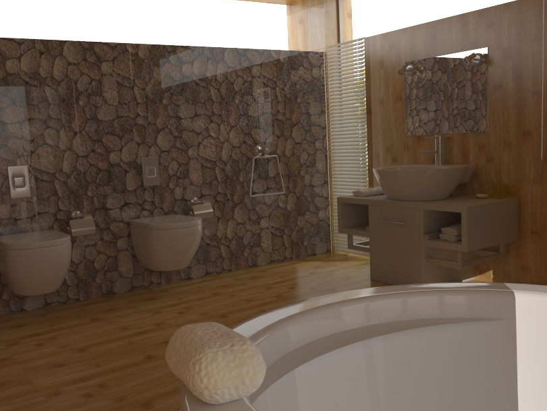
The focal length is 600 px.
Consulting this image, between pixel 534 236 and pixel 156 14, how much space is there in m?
2.89

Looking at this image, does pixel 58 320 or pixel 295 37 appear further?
pixel 295 37

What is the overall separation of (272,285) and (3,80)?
2.17 metres

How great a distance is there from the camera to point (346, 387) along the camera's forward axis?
1.14 metres

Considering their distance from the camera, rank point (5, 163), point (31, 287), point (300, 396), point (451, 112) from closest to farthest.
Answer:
point (300, 396) < point (31, 287) < point (5, 163) < point (451, 112)

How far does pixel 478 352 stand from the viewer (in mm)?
1188

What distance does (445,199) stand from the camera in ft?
12.6

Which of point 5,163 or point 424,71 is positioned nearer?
point 5,163

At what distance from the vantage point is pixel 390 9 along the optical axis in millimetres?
4625

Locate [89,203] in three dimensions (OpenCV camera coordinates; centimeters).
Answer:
(-124, -2, 398)

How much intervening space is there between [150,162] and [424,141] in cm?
195

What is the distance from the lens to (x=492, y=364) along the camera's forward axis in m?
1.18

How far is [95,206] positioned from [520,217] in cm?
274

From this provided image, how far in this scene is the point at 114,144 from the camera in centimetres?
406

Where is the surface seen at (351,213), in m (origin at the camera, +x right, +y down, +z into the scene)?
(0.58, 0.06, 4.42)

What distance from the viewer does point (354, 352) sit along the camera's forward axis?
115 centimetres

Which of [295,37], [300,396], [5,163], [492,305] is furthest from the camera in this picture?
[295,37]

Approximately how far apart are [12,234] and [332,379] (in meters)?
3.11

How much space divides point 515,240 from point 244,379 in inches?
134

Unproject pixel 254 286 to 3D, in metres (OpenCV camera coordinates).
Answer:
(-0.13, 0.57, 4.16)

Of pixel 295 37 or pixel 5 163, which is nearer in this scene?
pixel 5 163

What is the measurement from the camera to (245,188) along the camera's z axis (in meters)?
4.68

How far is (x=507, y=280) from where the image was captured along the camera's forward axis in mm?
3840
